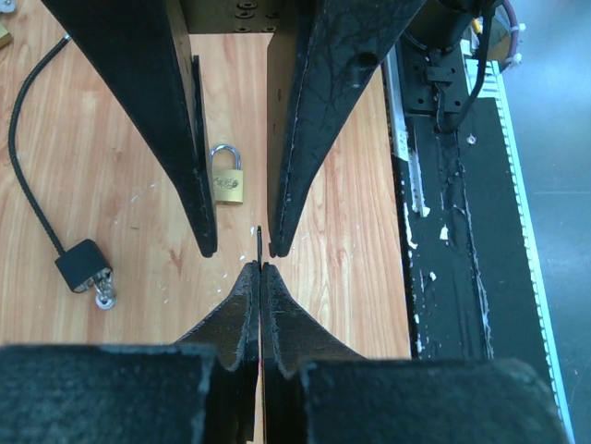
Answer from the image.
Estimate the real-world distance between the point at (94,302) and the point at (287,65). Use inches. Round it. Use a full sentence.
Taking depth into account, the point at (94,302) and the point at (287,65) are 12in apart.
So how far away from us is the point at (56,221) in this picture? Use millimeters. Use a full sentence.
The distance from the camera to the point at (56,221) is 330mm.
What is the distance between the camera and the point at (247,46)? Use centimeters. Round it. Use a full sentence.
The point at (247,46) lies at roughly 41cm from the camera.
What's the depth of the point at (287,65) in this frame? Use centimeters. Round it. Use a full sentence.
The point at (287,65) lies at roughly 10cm from the camera.
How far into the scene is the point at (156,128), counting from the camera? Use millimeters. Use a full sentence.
The point at (156,128) has a depth from the camera of 93mm.
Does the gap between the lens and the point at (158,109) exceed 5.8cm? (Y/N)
Y.
